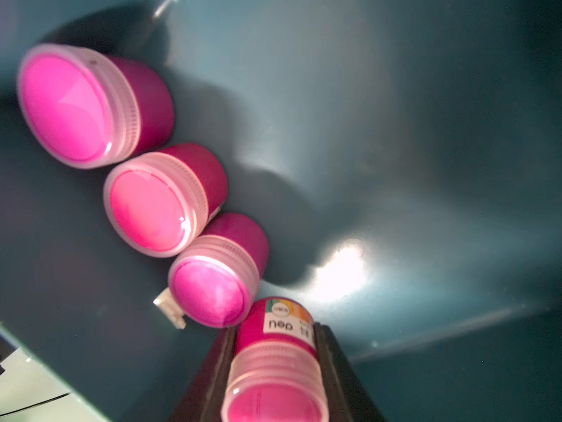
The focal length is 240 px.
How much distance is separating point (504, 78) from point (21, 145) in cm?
19.2

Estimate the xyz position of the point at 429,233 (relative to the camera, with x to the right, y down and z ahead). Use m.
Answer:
(0.073, 0.010, 0.116)

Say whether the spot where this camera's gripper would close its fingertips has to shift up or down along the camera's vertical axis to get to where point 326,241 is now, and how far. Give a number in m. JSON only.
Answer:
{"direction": "up", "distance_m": 0.035}

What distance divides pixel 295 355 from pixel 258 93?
9.5cm

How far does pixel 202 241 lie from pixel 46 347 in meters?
0.063

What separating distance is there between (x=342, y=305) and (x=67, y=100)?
0.154m

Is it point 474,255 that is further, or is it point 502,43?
point 474,255

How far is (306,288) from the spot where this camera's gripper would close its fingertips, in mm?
46

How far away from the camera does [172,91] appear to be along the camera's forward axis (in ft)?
0.351

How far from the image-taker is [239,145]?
112 millimetres

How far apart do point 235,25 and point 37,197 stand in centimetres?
10.4

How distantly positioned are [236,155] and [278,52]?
45mm

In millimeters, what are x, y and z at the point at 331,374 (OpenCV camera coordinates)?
(16, 47, 74)

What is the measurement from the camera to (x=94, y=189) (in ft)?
0.373

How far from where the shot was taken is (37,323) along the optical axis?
0.084m

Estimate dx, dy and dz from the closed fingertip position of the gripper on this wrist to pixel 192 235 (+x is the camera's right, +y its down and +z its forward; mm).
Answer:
(-38, -40, 7)

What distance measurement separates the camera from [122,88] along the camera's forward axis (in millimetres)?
89

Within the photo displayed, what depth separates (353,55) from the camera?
0.299 ft

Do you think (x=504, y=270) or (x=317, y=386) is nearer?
(x=317, y=386)

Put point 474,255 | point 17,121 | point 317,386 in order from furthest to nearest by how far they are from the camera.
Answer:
point 474,255
point 17,121
point 317,386

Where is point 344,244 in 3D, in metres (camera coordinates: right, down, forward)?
(0.034, 0.016, 0.125)

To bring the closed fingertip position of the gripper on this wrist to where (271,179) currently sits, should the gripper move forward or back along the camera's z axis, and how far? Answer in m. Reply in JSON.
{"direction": "forward", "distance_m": 0.022}

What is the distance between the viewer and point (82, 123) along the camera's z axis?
88mm

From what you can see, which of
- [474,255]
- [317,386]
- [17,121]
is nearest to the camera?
[317,386]

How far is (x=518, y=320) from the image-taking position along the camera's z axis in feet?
0.379

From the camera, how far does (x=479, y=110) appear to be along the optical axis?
0.093 metres
